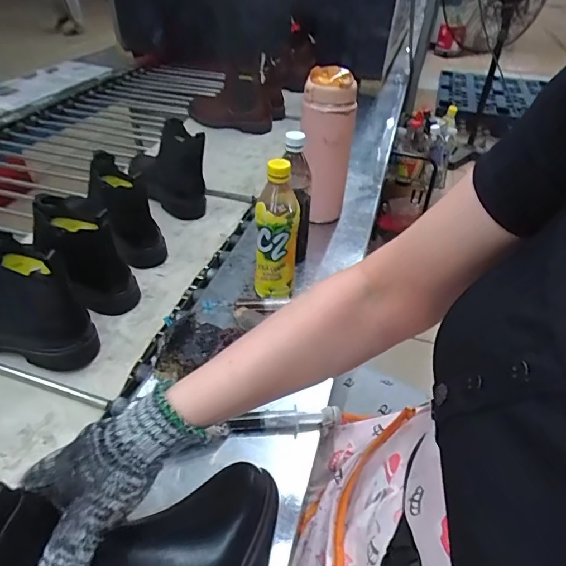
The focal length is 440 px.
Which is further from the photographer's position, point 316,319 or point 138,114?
point 138,114

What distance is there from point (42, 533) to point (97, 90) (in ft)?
4.958

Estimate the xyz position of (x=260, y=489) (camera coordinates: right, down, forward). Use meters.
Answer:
(-0.020, 0.185, 0.390)

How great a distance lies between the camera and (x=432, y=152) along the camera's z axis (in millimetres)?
1454

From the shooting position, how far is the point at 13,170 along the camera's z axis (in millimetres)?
1025

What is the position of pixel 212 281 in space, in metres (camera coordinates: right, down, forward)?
(-0.113, -0.003, 0.706)

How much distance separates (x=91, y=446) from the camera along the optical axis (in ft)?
1.021

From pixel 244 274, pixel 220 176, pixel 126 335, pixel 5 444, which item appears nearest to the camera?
pixel 5 444

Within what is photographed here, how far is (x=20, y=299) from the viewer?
1.740ft

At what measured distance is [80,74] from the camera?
1.492 metres

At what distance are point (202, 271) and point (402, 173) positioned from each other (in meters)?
0.987

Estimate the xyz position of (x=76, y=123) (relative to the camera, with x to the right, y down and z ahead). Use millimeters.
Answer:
(-613, -472, 1300)

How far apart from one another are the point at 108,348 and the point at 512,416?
555 millimetres

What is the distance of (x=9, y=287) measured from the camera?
20.82 inches

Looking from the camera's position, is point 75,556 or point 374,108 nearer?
point 75,556

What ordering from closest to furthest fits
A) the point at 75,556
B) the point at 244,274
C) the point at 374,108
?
the point at 75,556
the point at 244,274
the point at 374,108

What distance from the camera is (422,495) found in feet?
0.934

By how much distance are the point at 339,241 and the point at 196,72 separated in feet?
3.726

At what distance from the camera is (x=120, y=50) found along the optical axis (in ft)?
5.419

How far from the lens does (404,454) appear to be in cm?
34.7

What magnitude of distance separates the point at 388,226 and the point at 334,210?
0.950m

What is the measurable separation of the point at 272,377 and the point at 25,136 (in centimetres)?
119.2
